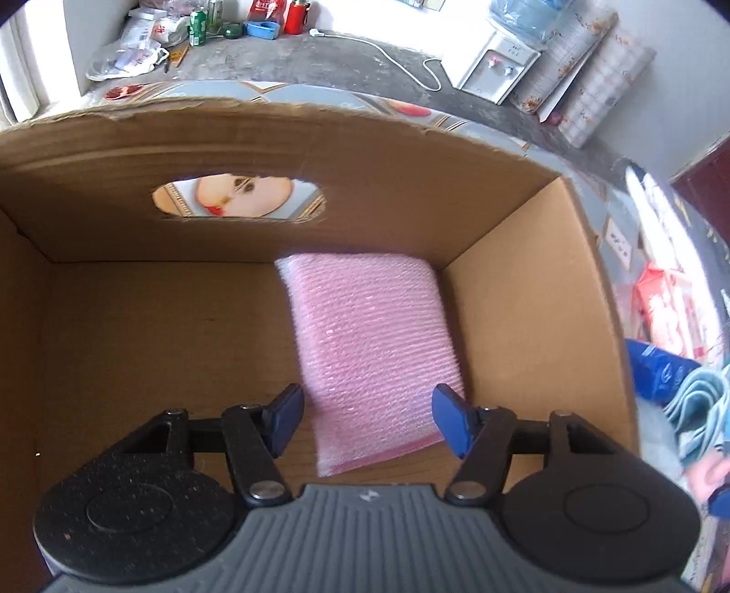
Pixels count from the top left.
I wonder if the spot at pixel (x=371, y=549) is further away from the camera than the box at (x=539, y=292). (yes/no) no
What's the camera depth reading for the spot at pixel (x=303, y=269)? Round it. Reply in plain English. Looking through the camera, the spot at pixel (x=303, y=269) is about 18 centimetres away.
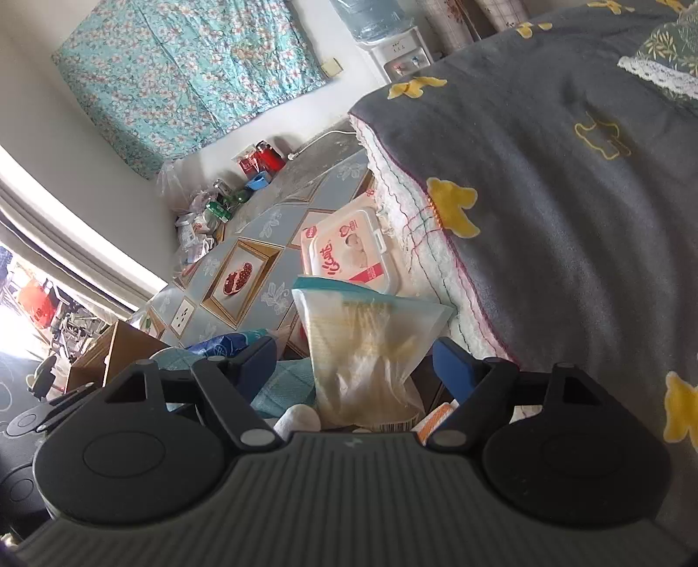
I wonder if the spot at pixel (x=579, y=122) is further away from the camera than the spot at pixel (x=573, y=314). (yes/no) yes
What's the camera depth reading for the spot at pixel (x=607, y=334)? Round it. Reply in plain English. Looking through the camera, the spot at pixel (x=607, y=334) is about 15 centimetres away.
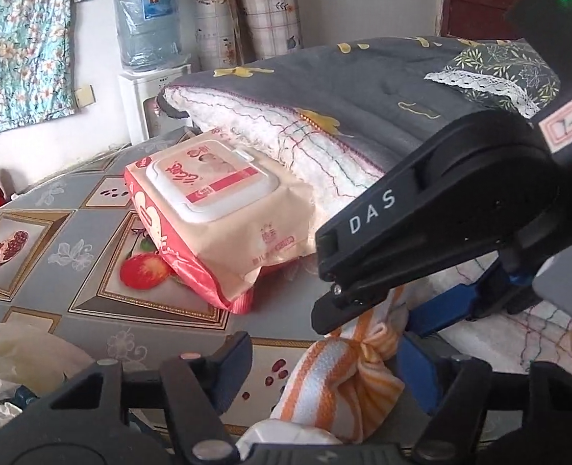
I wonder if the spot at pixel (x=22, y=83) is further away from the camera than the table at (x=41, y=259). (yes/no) yes
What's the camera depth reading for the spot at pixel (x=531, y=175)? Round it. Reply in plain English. Looking through the camera, the spot at pixel (x=531, y=175) is about 8 centimetres away.
